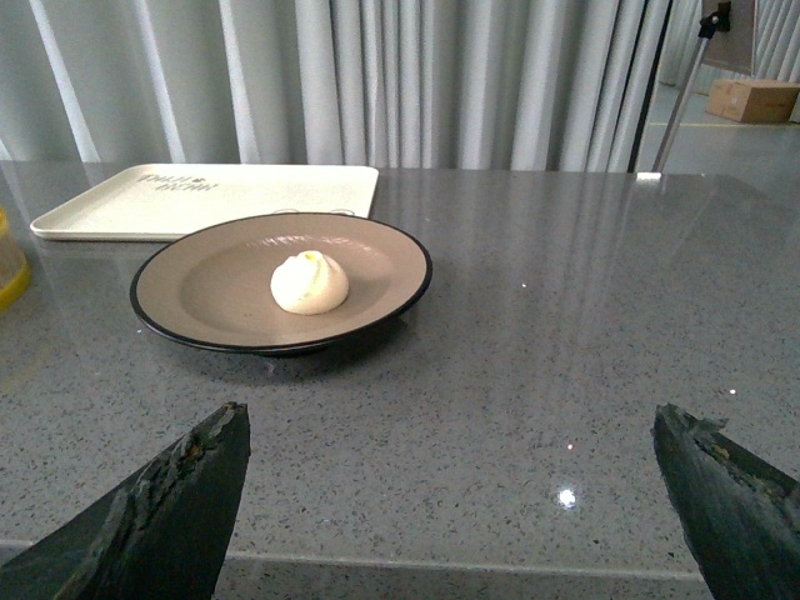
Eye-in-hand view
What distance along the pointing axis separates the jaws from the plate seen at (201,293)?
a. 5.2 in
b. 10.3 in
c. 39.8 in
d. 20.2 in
b
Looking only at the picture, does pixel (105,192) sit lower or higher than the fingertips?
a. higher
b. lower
a
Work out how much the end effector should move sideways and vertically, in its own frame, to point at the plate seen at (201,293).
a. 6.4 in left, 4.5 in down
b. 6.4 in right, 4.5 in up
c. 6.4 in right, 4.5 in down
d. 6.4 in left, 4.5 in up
a
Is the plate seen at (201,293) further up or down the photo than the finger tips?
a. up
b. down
a
